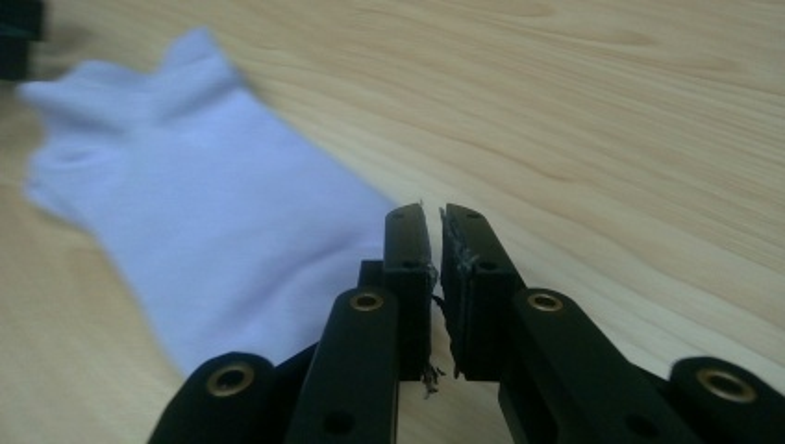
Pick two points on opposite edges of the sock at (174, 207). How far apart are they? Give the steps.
Actual size ≈ 8.8 cm
Endpoints: (119, 267), (265, 110)
Apparent size = √((265 - 119)² + (267 - 110)²) = 214 px
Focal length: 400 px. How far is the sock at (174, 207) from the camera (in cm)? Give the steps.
Depth = focal length × actual size / apparent size = 400 × 8.8 / 214 = 16.4 cm
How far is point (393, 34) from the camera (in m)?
0.205
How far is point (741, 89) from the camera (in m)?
0.172
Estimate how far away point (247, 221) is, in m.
0.155
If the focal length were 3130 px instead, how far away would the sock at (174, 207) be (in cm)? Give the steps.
Depth = focal length × actual size / apparent size = 3130 × 8.8 / 214 = 128.7 cm
